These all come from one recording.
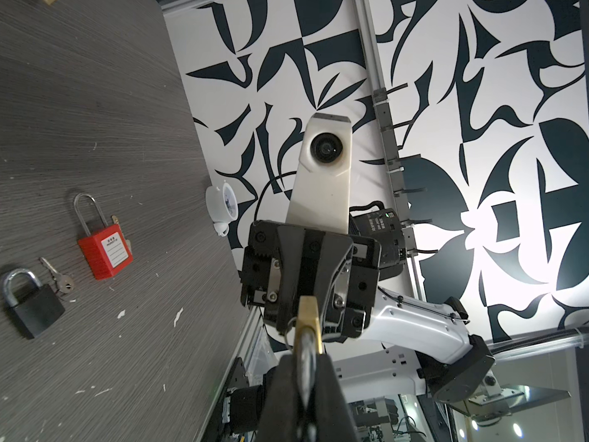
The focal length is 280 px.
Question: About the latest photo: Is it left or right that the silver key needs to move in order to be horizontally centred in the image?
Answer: Right

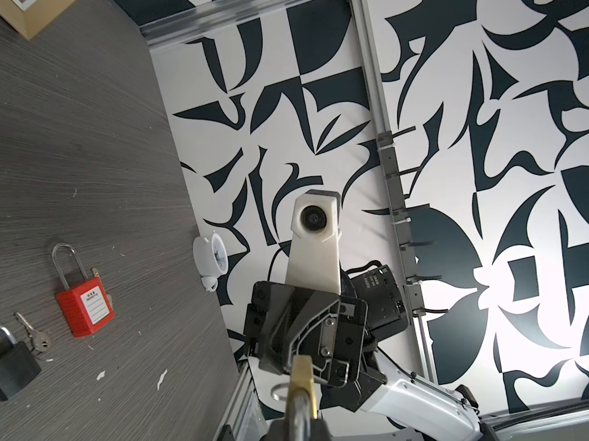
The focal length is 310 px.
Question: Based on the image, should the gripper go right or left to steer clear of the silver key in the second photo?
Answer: Right

